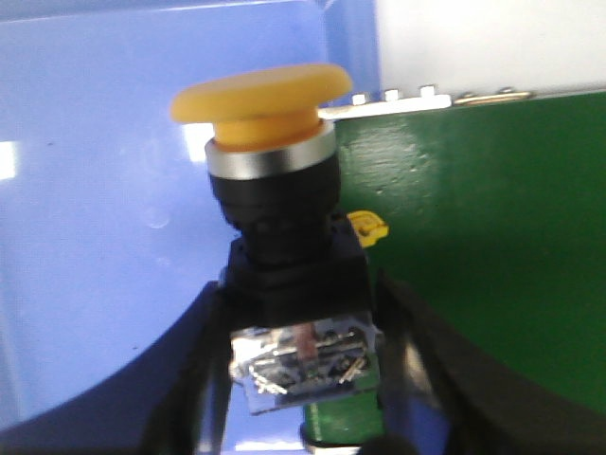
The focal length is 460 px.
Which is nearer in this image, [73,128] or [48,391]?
[73,128]

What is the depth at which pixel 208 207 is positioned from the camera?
267mm

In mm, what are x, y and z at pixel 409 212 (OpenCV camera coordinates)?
(45, 3, 200)

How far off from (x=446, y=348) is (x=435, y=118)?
125 mm

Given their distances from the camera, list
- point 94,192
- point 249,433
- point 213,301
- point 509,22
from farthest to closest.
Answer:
point 249,433 > point 94,192 > point 509,22 > point 213,301

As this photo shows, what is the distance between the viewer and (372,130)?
19.3cm

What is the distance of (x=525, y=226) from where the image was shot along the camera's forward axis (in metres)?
0.199

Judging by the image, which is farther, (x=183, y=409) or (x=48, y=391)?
(x=48, y=391)

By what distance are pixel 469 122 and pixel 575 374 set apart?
124 mm

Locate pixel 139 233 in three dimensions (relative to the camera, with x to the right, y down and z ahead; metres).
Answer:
(-0.096, 0.016, 0.273)

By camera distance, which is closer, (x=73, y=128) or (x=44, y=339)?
(x=73, y=128)

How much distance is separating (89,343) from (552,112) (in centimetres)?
28.2

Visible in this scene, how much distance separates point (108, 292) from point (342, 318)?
0.213 meters

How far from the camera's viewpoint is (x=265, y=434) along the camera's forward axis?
0.288 metres

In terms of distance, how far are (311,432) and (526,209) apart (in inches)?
5.63

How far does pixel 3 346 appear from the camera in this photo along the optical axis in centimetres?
29.1

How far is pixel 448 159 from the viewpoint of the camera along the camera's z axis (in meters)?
0.194

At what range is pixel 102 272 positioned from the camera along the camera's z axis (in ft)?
0.917

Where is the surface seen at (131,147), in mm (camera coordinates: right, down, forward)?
(-97, -33, 262)

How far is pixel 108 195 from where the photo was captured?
0.269 m

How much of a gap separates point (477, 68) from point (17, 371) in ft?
1.083

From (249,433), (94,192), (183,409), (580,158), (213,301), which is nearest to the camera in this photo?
(183,409)

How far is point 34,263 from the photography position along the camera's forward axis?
0.917ft
